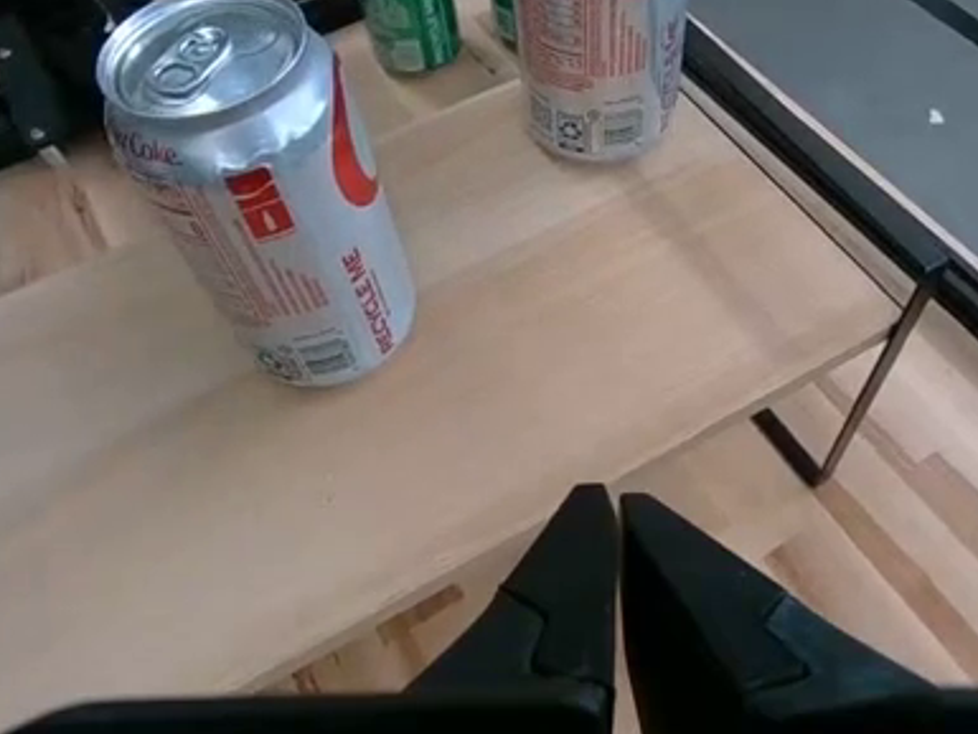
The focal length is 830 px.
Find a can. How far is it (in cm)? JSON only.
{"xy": [229, 115], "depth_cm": 20.6}
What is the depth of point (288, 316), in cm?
25.9
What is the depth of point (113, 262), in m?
0.34
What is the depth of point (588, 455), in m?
0.28
